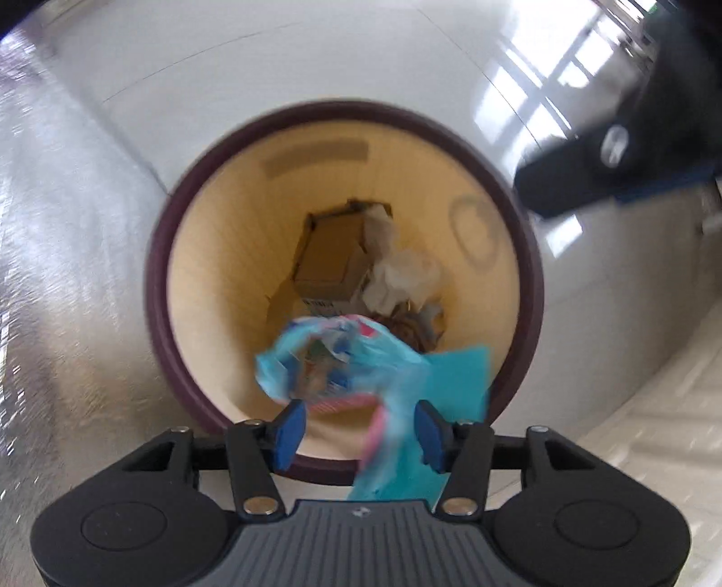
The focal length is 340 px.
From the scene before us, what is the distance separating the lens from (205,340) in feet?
0.706

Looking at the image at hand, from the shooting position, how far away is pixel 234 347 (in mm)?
266

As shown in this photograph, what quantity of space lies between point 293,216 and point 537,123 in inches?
22.74

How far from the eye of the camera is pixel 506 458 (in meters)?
0.087

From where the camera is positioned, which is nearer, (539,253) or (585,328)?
(539,253)

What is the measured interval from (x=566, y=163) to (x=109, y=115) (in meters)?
0.834

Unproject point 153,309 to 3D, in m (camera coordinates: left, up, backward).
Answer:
(0.119, 0.011, -0.167)

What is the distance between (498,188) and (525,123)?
1.672 ft

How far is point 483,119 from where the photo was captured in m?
0.513

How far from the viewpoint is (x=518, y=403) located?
443 millimetres

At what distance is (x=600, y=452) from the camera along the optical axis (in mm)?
422

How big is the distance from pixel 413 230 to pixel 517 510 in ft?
0.951

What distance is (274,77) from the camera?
0.493 metres

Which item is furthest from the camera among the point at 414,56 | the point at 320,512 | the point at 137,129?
the point at 414,56

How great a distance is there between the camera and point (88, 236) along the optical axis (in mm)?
189

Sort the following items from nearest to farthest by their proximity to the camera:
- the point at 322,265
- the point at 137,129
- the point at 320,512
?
the point at 320,512 → the point at 322,265 → the point at 137,129

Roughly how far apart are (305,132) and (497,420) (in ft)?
1.391

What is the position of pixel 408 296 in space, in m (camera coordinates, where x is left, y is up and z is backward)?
(-0.043, 0.029, -0.303)

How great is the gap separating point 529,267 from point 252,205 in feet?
0.707

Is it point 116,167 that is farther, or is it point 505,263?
point 116,167

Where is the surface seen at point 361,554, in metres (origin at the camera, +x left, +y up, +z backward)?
(0.000, -0.041, -0.052)

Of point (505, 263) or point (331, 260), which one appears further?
point (331, 260)

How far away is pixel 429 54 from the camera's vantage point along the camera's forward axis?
0.532 meters
